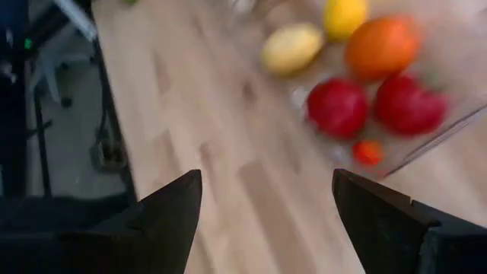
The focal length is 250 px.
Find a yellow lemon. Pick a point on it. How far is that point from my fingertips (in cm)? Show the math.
Where the fingertips would meet: pixel (271, 180), depth: about 10.9 cm
Yellow lemon: pixel (293, 46), depth: about 31.1 cm
Forward = object depth - fingertip depth = 31.1 - 10.9 = 20.2 cm
Right of the fingertips: about 4.7 cm
Down from the fingertips: about -13.5 cm
Straight-line distance = sqrt(forward^2 + right^2 + down^2) = sqrt(20.2^2 + 4.7^2 + (-13.5)^2) = 24.7 cm
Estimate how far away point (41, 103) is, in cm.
217.4
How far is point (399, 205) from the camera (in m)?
0.071
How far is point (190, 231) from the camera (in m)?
0.091
